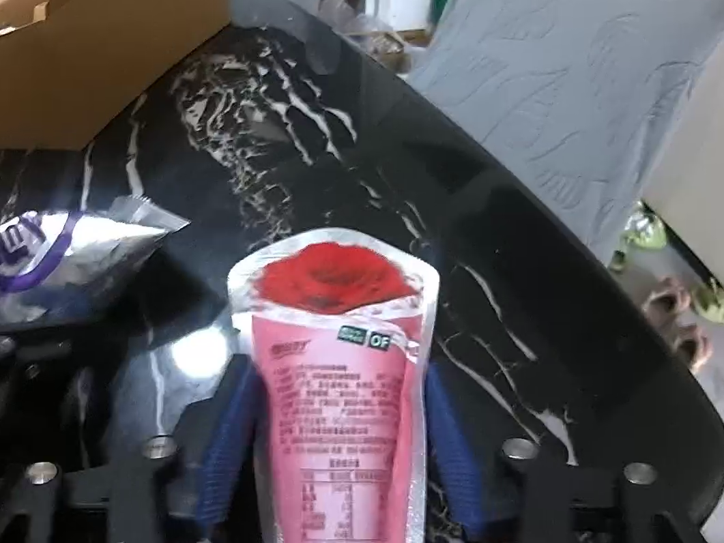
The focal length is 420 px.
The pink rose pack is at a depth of 12.6 cm.
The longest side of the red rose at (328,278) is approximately 4.5 cm.
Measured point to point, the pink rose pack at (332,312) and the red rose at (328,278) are 1.4 cm apart.
